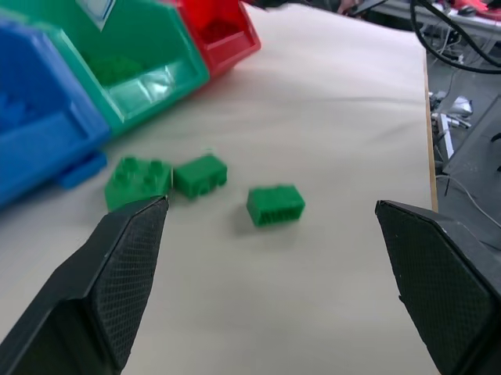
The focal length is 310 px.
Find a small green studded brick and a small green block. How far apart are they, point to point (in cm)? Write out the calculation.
Small green studded brick: at (197, 177), depth ~ 19.0 cm
Small green block: at (274, 205), depth ~ 18.3 cm
Gap across the image ~ 4.9 cm
Depth gap = 19.0 - 18.3 = 0.7 cm
Straight-line distance = sqrt(gap across the image**2 + depth gap**2) = sqrt(4.9**2 + 0.7**2) = 4.9 cm
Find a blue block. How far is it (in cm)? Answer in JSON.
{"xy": [52, 128], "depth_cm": 16.2}
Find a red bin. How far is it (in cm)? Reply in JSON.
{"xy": [220, 26], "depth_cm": 34.6}
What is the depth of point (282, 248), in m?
0.18
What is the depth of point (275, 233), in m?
0.18
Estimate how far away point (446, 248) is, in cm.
6.7
